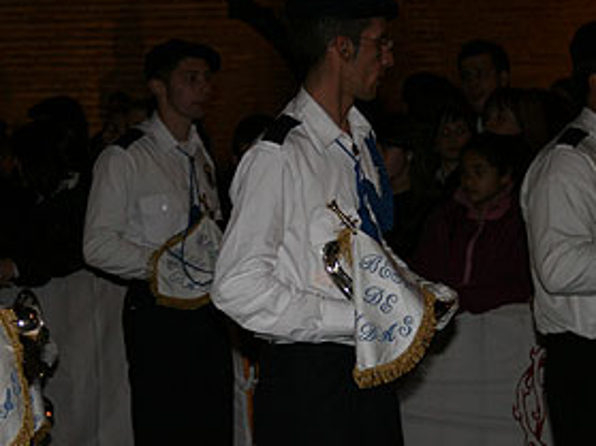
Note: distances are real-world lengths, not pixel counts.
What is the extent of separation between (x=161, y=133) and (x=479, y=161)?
1486 mm

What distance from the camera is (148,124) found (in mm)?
8932

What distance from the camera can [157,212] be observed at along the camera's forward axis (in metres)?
8.79

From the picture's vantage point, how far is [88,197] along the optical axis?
30.2 feet

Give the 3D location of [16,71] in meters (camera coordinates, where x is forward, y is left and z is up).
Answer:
(24.67, 3.54, 1.90)

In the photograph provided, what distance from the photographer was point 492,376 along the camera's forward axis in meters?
8.81

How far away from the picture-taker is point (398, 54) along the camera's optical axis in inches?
892

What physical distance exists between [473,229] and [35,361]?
15.2ft

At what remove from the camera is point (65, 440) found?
9873 mm

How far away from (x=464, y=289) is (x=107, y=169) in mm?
1722

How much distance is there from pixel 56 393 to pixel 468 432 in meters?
2.28

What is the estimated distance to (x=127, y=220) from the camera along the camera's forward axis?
28.7 ft

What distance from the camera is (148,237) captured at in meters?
8.77

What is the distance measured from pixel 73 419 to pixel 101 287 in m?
0.69

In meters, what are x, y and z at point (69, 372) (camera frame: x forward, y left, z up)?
(9.91, 1.16, -0.76)

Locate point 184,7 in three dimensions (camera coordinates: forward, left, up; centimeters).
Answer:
(2368, 136, 259)

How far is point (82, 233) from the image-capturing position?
9.67 metres
